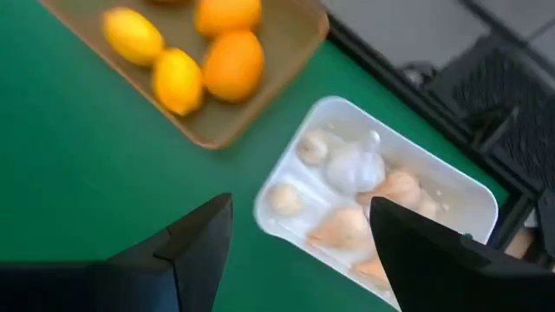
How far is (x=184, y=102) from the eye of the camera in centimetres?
28.7

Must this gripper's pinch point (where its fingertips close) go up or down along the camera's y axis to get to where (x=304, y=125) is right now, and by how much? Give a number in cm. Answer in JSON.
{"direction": "up", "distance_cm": 4.8}

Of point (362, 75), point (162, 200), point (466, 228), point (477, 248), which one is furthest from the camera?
point (362, 75)

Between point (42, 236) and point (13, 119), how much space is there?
136mm

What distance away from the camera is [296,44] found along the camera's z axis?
33.4 cm

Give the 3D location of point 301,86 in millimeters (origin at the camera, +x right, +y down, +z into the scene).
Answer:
(29, -86, 340)

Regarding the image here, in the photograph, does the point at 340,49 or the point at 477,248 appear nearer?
the point at 477,248

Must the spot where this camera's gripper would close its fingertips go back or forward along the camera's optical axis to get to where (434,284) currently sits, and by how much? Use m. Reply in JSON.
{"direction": "back", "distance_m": 0.038}

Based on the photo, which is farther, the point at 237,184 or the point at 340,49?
the point at 340,49

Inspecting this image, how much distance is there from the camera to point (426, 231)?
0.252ft

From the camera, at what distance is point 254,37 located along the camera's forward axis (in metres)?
0.296

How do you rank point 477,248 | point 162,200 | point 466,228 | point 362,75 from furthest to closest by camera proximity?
point 362,75 → point 162,200 → point 466,228 → point 477,248

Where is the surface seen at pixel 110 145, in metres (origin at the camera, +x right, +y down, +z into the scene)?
(-0.188, -0.014, 0.315)

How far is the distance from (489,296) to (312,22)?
30.2 cm

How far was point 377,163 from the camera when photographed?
283 mm

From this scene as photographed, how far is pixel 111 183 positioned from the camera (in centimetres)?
30.8

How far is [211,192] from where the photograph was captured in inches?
12.33

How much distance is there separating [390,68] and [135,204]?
0.329 meters

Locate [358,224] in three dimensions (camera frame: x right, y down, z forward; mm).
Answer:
(83, 68, 288)

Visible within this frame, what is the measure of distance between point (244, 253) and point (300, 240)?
2.49 inches

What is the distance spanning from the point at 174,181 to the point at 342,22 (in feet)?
0.888

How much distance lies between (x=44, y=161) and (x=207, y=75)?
8.09 inches

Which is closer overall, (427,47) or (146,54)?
(146,54)

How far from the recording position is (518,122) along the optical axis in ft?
1.116

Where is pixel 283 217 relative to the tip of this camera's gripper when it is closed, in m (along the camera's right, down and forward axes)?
(-0.005, 0.045, 0.187)

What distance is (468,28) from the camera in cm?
36.9

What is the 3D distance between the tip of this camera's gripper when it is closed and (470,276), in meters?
0.059
